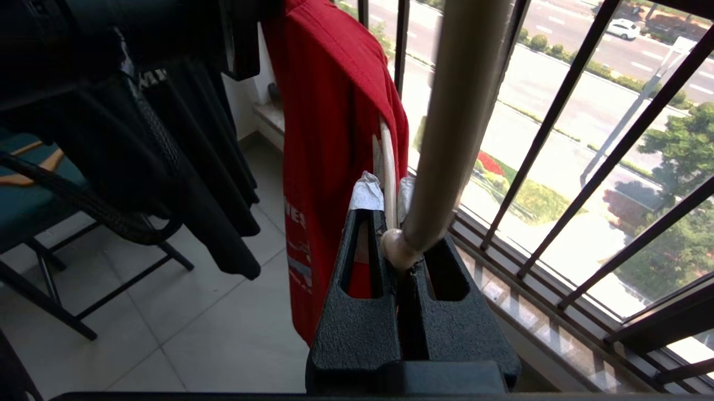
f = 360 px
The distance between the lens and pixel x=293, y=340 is 129 centimeters.
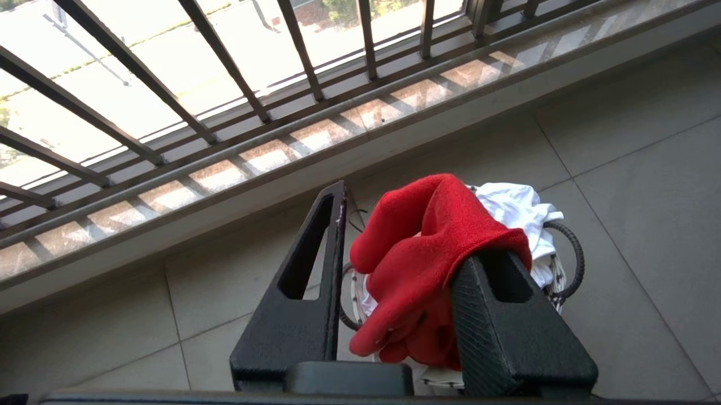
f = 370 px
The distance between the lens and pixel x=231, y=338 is 106 centimeters.
